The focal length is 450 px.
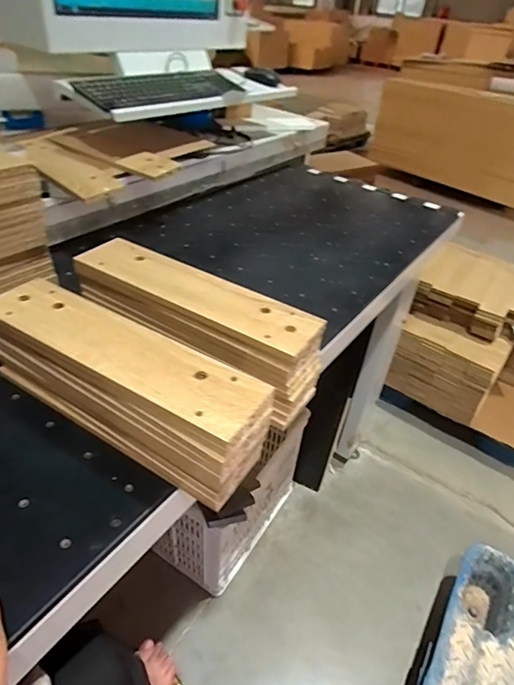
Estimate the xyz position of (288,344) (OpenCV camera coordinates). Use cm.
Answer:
(3.8, 0.2, 53.9)

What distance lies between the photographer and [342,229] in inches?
42.05

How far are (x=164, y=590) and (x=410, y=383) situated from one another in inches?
41.79

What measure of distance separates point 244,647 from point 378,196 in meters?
1.30

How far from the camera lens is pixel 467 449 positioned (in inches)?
64.50

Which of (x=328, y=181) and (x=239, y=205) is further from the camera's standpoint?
(x=328, y=181)

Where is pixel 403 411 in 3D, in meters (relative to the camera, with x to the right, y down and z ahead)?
(0.557, 0.262, 1.701)

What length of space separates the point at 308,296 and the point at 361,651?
3.258ft

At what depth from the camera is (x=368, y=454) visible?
1629 mm

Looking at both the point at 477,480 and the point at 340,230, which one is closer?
the point at 340,230

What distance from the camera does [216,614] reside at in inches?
48.12

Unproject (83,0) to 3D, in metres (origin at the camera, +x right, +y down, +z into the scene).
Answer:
(-0.323, -0.638, 0.833)

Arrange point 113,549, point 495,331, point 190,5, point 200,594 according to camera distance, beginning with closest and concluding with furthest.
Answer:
point 113,549 → point 190,5 → point 200,594 → point 495,331

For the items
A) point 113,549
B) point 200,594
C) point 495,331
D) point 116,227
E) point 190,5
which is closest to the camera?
point 113,549

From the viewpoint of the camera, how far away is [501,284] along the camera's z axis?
67.13 inches

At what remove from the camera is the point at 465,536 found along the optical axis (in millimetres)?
1453

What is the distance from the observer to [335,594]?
51.43 inches

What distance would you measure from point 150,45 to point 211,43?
0.617ft

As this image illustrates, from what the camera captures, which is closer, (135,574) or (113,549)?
(113,549)

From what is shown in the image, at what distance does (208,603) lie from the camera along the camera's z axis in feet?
4.04

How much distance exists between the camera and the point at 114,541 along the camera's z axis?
45.5cm

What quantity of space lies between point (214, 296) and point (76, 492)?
290 mm

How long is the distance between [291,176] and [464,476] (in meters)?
1.20
